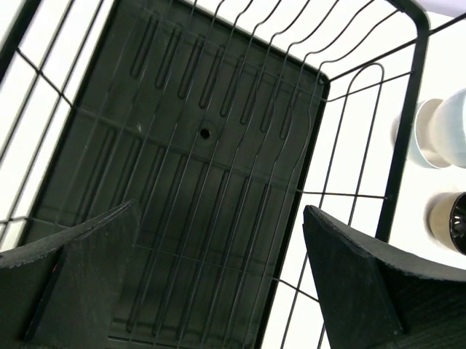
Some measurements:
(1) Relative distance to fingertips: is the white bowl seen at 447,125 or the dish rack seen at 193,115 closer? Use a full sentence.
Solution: The fingertips lie closer to one of the white bowl seen at 447,125 and the dish rack: the dish rack.
